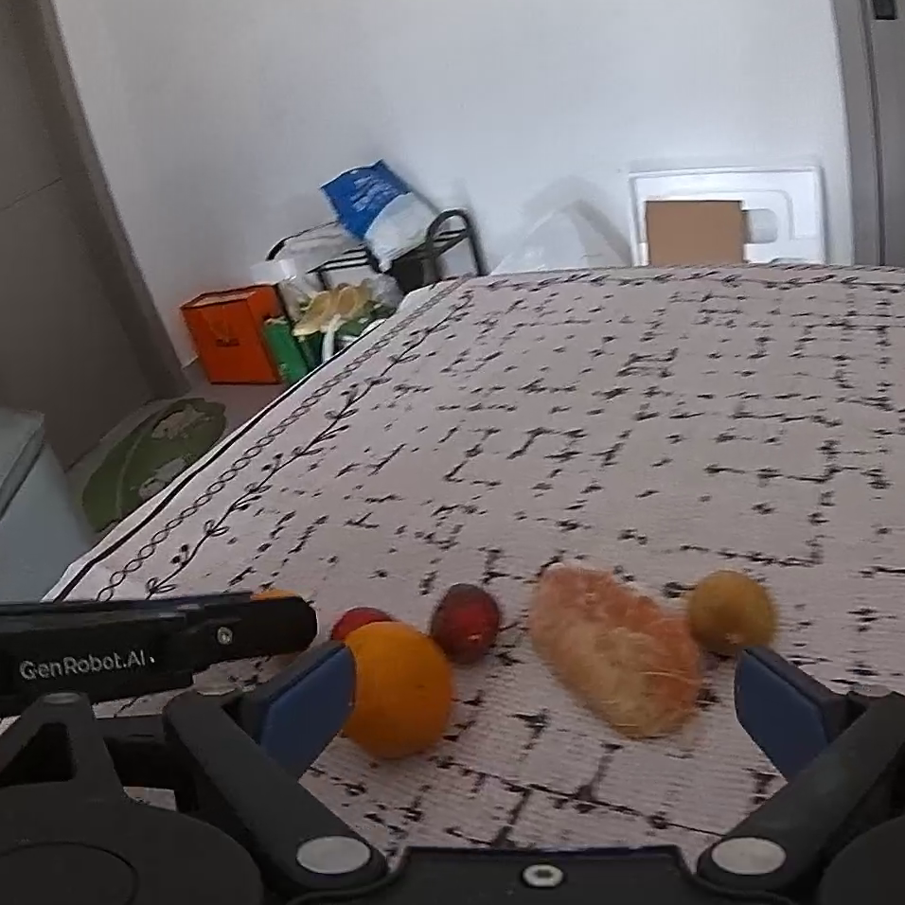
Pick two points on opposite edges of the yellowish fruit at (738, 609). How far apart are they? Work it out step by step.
True size ≈ 2.6 cm
Opposite edges: (688, 622), (773, 601)
Size in the image = √((773 − 688)² + (622 − 601)²) = 88 px
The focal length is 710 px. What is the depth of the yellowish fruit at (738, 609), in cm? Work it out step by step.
Distance = focal length × true size ÷ size in the image = 710 × 2.6 ÷ 88 = 21.0 cm
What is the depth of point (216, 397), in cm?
240.0
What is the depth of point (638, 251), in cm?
167.5
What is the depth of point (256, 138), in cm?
193.8
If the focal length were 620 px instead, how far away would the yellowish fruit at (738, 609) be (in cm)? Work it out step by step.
Distance = focal length × true size ÷ size in the image = 620 × 2.6 ÷ 88 = 18.3 cm
